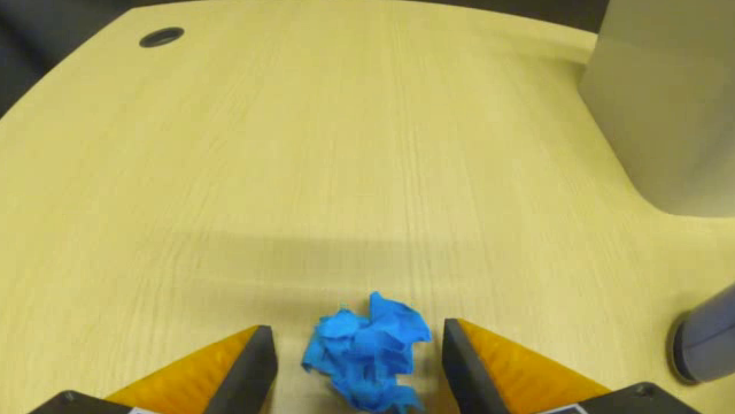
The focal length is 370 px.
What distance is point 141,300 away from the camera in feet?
0.520

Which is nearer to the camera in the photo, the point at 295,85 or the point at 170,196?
the point at 170,196

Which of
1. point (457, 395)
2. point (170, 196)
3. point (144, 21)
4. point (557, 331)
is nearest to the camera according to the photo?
point (457, 395)

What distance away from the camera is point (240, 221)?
0.646 ft

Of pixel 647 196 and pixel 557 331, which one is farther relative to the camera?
pixel 647 196

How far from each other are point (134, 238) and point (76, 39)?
1.915ft

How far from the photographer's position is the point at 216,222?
194 millimetres

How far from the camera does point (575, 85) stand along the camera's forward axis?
33.1 cm

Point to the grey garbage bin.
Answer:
(712, 64)

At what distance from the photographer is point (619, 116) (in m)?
0.255

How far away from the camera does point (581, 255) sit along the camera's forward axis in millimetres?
197

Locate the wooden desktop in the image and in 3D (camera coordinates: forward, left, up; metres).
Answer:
(264, 145), at (0.237, 0.069, 0.046)

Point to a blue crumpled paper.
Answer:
(366, 352)

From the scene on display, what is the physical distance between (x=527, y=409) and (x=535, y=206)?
0.547ft

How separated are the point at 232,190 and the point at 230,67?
16.7 cm

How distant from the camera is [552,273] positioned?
18.9 cm

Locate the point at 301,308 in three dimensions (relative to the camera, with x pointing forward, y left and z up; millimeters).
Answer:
(168, 31, -56)

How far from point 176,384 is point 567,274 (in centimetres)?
20.1

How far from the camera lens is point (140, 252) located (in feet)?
0.578

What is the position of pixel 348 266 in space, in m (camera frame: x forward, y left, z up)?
(0.185, 0.009, -0.034)
